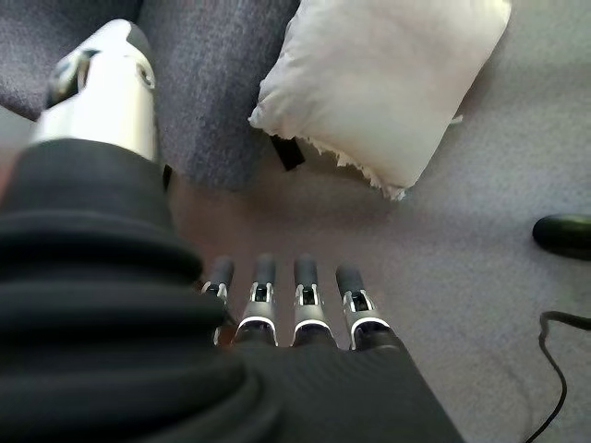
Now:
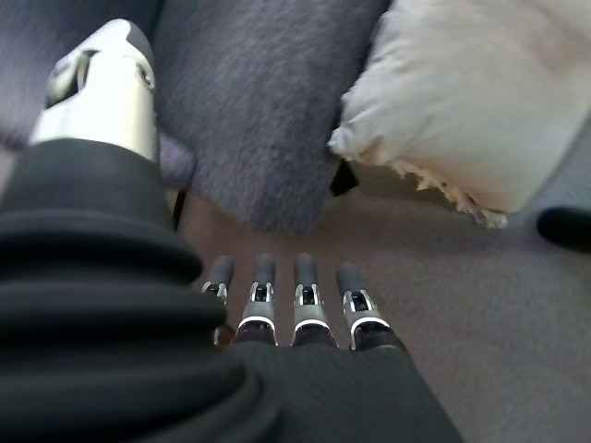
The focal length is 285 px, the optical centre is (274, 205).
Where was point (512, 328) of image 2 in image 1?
[396, 278]
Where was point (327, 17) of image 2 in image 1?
[241, 20]
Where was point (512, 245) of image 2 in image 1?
[405, 213]
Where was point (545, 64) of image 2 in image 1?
[413, 66]
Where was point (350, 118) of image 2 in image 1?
[261, 100]
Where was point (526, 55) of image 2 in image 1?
[396, 58]
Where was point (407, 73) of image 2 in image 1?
[301, 68]
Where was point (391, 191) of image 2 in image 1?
[328, 169]
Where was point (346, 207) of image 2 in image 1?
[295, 181]
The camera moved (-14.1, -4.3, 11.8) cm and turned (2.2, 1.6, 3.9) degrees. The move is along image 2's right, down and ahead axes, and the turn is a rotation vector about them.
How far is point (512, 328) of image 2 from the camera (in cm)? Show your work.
In image 1: (396, 278)
Lens distortion: too large to triangulate
Depth ≈ 47.2 cm
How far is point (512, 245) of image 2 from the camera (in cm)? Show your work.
In image 1: (405, 213)
Lens distortion: too large to triangulate
Depth ≈ 48.9 cm
